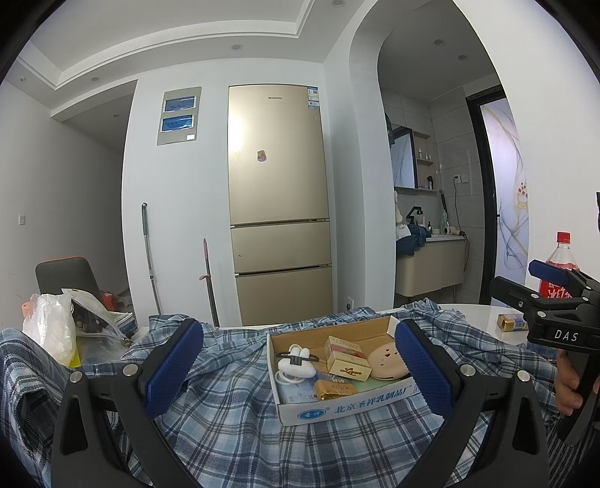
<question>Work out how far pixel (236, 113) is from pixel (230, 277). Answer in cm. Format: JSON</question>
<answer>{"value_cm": 110.7}</answer>
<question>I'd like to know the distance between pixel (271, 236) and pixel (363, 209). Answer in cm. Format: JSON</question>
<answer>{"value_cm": 60.1}</answer>
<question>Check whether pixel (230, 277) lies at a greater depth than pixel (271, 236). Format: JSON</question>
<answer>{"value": true}</answer>
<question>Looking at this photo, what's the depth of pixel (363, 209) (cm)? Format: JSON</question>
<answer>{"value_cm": 136.0}</answer>
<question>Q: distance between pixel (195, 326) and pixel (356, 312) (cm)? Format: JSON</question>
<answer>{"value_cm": 50.7}</answer>
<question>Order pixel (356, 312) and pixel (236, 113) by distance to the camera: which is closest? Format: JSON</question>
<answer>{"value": "pixel (356, 312)"}</answer>
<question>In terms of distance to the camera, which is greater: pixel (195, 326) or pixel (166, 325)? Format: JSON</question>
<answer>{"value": "pixel (166, 325)"}</answer>
